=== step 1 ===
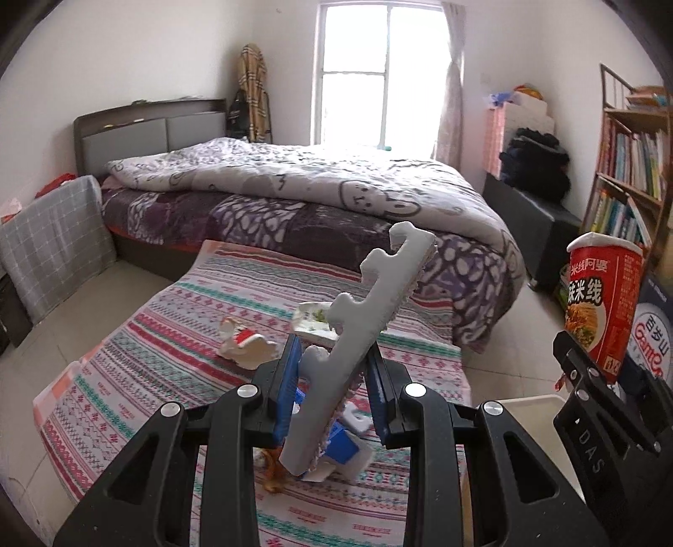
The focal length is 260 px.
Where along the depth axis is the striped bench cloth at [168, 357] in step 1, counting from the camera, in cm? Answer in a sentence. The range from the camera to the striped bench cloth at [168, 357] in step 1 is 34.2 cm.
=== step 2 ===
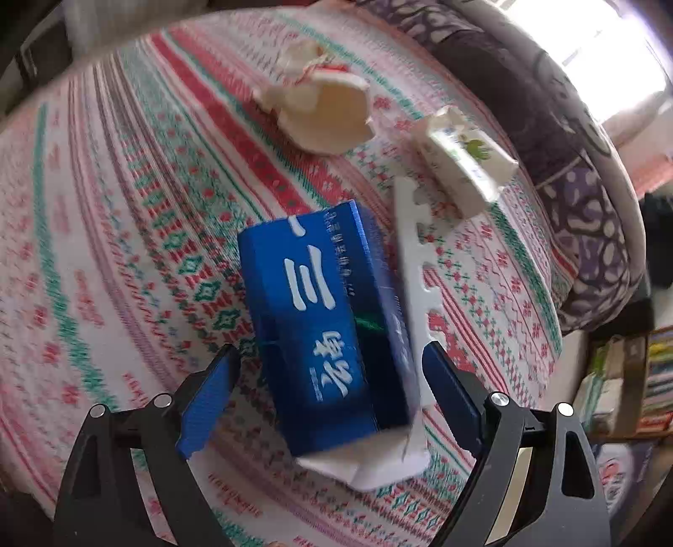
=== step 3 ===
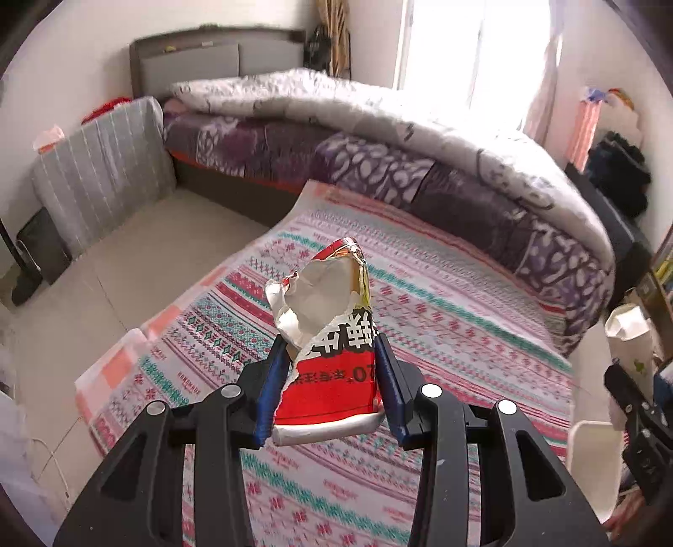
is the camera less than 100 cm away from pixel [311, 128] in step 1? no
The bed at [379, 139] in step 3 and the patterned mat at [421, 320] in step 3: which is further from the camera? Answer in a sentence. Between the patterned mat at [421, 320] in step 3 and the bed at [379, 139] in step 3, the one that lies farther from the camera is the bed.
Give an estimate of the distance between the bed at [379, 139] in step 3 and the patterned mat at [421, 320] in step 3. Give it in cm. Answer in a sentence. As the crow flies, the bed at [379, 139] in step 3 to the patterned mat at [421, 320] in step 3 is 46.8 cm.
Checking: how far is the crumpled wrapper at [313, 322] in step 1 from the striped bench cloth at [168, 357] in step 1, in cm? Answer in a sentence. As the crow flies, the crumpled wrapper at [313, 322] in step 1 to the striped bench cloth at [168, 357] in step 1 is 24.7 cm.
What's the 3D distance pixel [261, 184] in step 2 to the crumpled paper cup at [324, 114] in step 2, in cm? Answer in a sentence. The distance of pixel [261, 184] in step 2 from the crumpled paper cup at [324, 114] in step 2 is about 5.7 cm.
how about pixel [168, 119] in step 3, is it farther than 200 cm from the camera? no
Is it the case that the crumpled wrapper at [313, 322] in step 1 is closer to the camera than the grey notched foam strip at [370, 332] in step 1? no
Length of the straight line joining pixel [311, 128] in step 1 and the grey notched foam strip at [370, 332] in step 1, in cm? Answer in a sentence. The actual distance between pixel [311, 128] in step 1 and the grey notched foam strip at [370, 332] in step 1 is close to 273.9 cm.
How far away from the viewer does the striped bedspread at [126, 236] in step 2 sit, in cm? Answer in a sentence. The depth of the striped bedspread at [126, 236] in step 2 is 11.4 cm.
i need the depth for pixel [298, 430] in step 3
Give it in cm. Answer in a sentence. Measured from the camera, pixel [298, 430] in step 3 is 8.0 cm away.
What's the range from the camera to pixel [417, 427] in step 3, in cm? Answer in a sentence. The range from the camera to pixel [417, 427] in step 3 is 6.4 cm.
